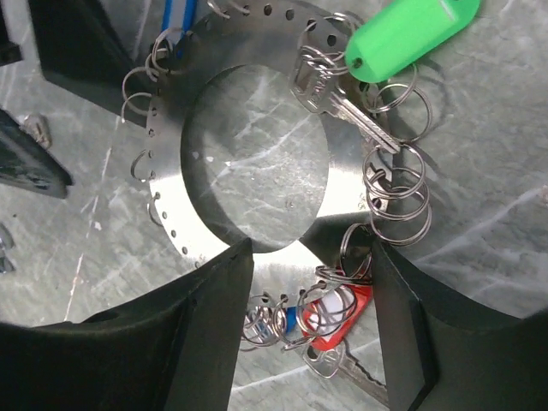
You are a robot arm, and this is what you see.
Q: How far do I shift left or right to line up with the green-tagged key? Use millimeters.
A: 34 mm to the right
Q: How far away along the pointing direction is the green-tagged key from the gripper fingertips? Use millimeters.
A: 39 mm
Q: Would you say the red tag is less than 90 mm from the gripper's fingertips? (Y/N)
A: Y
